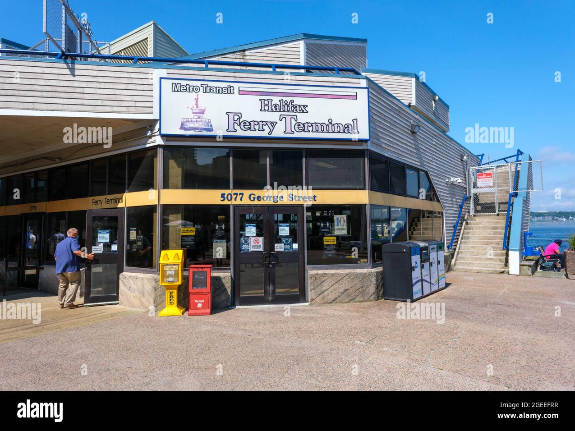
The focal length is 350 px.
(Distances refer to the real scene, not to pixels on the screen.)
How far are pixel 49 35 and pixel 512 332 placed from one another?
1109 centimetres

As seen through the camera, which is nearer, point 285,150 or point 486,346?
point 486,346

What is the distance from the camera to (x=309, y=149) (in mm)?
8843

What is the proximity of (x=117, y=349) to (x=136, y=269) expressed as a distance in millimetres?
3207

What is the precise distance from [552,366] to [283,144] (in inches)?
258

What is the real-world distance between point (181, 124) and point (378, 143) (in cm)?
514

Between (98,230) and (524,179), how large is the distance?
1827 centimetres

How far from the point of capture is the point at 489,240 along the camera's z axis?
48.5ft

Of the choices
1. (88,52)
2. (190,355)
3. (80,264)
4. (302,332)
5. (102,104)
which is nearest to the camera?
(190,355)

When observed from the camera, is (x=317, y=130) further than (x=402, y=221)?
No

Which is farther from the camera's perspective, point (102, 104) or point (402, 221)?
point (402, 221)

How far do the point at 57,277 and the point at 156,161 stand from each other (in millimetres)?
5187

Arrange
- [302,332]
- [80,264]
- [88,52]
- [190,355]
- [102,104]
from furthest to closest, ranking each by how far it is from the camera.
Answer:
[88,52] > [80,264] > [102,104] > [302,332] > [190,355]

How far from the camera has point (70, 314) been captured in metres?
7.77

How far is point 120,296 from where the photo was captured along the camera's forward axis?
8.50 meters

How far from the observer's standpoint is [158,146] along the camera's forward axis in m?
8.20

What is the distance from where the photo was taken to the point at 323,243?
341 inches

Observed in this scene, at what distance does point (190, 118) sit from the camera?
26.7ft

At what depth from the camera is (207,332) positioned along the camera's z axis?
627 cm

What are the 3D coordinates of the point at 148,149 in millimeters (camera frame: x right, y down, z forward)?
(-3332, -1570, 8479)

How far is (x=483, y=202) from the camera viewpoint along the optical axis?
18.5 meters

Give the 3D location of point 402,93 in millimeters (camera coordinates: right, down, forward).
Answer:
(5493, -5870, 16980)

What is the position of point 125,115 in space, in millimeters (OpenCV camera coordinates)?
(-3631, -2242, 7952)
